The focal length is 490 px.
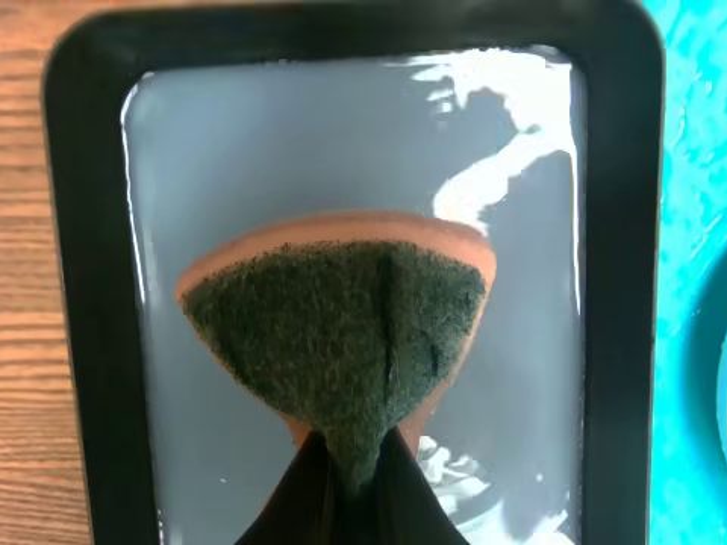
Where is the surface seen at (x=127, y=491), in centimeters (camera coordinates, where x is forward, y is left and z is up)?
(18.7, 9.1, -8.5)

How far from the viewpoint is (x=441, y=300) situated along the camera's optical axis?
3.49 inches

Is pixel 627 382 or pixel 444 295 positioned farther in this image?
pixel 627 382

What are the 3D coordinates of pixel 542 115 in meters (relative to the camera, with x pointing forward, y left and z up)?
(0.181, -0.066, 0.057)

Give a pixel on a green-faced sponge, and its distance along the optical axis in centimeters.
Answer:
[340, 327], 8.3 centimeters

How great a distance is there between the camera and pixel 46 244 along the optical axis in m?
0.20

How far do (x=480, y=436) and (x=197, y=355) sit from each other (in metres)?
0.12

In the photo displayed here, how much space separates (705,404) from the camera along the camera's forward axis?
0.631ft

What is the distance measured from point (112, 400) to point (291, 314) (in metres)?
0.13

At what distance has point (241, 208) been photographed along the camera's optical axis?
0.618ft

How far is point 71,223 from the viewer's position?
0.536 ft

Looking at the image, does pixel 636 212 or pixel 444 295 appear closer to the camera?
pixel 444 295

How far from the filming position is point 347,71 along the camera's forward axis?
18.1 cm

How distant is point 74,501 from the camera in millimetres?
211

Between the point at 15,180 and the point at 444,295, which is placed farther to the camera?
the point at 15,180

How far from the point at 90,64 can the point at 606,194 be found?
0.594ft

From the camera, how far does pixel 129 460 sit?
7.40 inches

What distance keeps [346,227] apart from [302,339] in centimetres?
10.8
